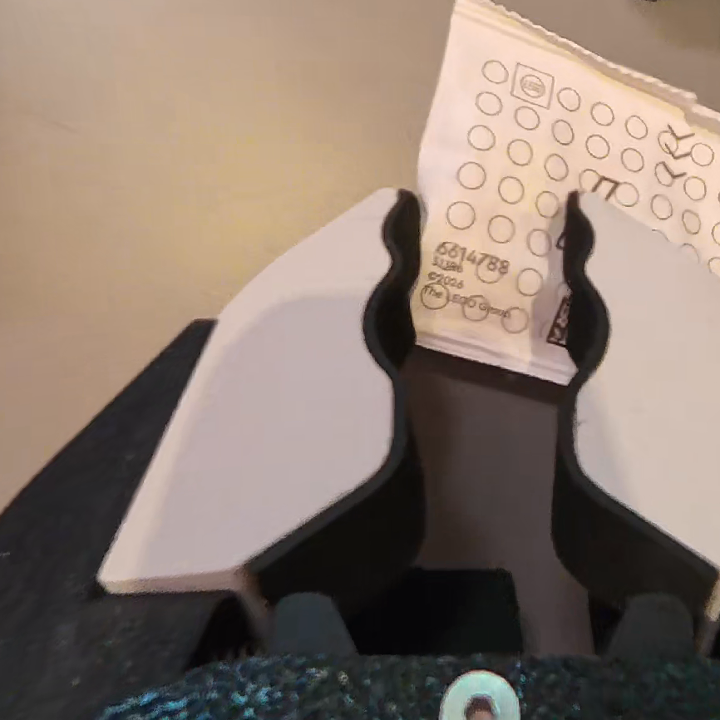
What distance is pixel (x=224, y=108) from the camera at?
14.2 centimeters
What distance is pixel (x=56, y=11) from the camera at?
13.9 centimeters
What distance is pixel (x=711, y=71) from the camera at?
14.3 centimeters
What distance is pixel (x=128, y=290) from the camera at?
14.4 centimeters
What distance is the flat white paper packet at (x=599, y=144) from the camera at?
14.4 centimeters
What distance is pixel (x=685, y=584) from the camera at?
6.2 centimeters
